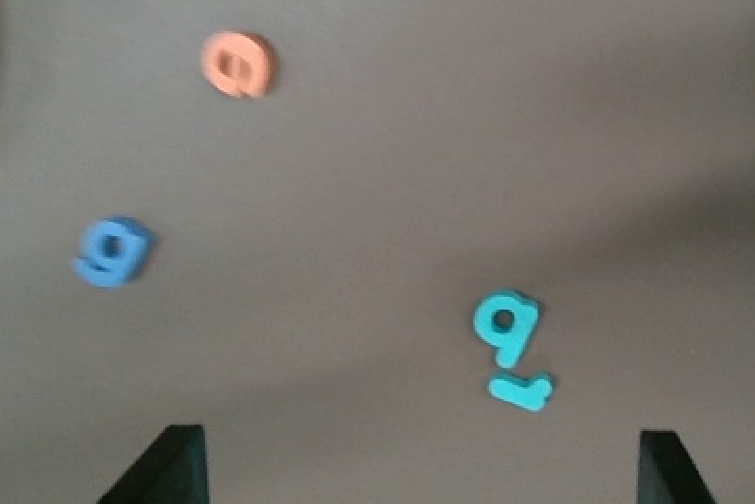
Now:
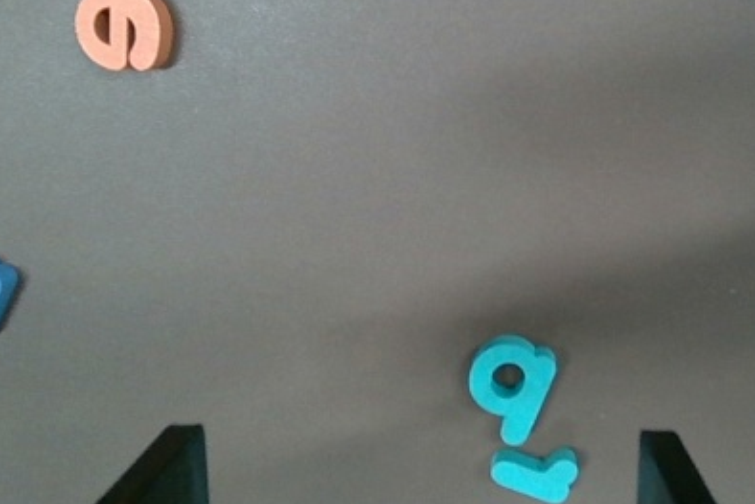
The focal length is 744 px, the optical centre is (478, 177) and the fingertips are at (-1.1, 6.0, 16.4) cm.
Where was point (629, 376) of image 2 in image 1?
[590, 322]
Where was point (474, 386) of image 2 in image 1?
[478, 325]
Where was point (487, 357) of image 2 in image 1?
[488, 304]
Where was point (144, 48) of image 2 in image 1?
[252, 79]
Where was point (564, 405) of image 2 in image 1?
[543, 341]
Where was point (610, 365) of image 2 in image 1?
[577, 313]
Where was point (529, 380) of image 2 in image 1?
[518, 322]
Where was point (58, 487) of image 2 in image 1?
[175, 391]
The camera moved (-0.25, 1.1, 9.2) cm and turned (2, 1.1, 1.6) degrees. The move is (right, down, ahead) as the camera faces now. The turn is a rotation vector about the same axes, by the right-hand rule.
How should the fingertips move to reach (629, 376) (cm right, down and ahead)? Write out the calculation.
In image 1: (590, 322)
Lens distortion: small
Without the rotation = (590, 322) rotated by (-2, -1.1, -1.6) degrees = (581, 346)
Disparity in x = 581 - 629 = -48 px
Pixels from centre = 581 - 478 = 103 px
Depth = (focal length * move right - pixels from centre * move ahead) / disparity = (744 * (-0.25) - 103 * 9.2) / (-48) = (-186 - 947.6) / (-48) = -1133.6 / (-48) = 23.6 cm
Right of the camera = (x - centre x) * depth / focal length = (629 - 478) * 23.6 / 744 = 4.8 cm
Down from the camera = (y - centre y) * depth / focal length = (376 - 177) * 23.6 / 744 = 6.3 cm
Offset = (right, down, depth) - fingertips = (4.8, 6.3, 23.6) - (-1.1, 6.0, 16.4) = (5.9, 0.3, 7.2) cm
Between the fingers? no
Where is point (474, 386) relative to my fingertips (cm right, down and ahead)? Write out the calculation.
In image 1: (478, 325)
Lens distortion: small
Without the rotation = (478, 325) rotated by (-2, -1.1, -1.6) degrees = (468, 352)
Disparity in y = 352 - 386 = -34 px
Pixels from centre = 352 - 177 = 175 px
Depth = (focal length * move down - pixels from centre * move ahead) / disparity = (744 * 1.1 - 175 * 9.2) / (-34) = (818.4 - 1610) / (-34) = -791.6 / (-34) = 23.3 cm
Right of the camera = (x - centre x) * depth / focal length = (474 - 478) * 23.3 / 744 = -0.1 cm
Down from the camera = (y - centre y) * depth / focal length = (386 - 177) * 23.3 / 744 = 6.5 cm
Offset = (right, down, depth) - fingertips = (-0.1, 6.5, 23.3) - (-1.1, 6.0, 16.4) = (1.0, 0.5, 6.9) cm
Between the fingers? no
